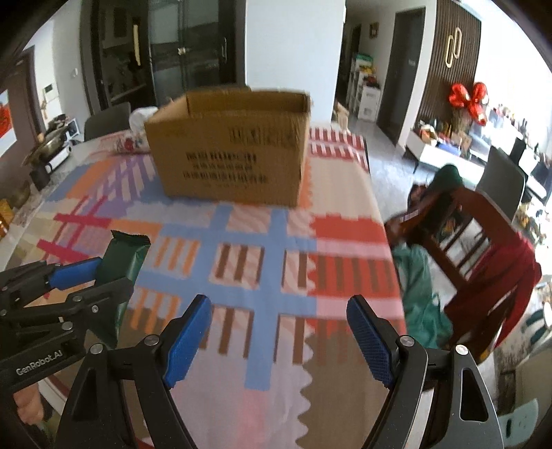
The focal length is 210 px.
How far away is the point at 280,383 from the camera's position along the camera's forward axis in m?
0.17

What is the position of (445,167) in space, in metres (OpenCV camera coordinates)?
(0.391, -0.165, 0.366)

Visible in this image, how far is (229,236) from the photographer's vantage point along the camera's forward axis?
289 mm

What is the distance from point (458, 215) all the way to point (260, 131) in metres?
0.51

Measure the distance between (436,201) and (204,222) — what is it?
0.50m

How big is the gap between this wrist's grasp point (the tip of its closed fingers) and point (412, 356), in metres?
0.09

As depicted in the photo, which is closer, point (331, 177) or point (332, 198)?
point (332, 198)

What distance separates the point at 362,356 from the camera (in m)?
0.19

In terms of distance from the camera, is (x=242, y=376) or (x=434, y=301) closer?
(x=242, y=376)

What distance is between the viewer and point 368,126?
277.8 centimetres

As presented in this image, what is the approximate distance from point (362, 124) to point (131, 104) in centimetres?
322.5

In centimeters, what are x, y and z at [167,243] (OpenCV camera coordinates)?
(-16.1, 0.8, 27.7)

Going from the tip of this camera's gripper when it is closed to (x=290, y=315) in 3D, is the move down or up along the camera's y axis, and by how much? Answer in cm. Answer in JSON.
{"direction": "down", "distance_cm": 4.7}

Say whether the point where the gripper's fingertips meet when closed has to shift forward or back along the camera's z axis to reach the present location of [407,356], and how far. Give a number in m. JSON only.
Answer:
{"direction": "back", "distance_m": 0.068}

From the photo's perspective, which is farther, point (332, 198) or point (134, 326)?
point (332, 198)

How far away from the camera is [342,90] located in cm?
352.1

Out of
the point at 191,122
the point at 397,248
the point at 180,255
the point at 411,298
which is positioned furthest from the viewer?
the point at 397,248

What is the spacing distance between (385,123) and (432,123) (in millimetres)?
1162

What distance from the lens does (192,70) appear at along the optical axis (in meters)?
1.12

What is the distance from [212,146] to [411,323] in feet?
1.57

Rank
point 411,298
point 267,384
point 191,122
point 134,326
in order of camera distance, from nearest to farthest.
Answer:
point 267,384, point 134,326, point 191,122, point 411,298

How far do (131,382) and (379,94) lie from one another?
386.3cm

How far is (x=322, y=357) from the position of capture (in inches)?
7.50

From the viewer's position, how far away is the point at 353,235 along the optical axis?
0.30 m

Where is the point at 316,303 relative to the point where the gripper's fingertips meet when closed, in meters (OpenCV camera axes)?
(0.041, 0.038, 0.101)

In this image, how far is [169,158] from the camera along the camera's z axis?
0.891 ft

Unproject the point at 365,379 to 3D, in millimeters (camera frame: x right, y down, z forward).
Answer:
(89, 147, 172)
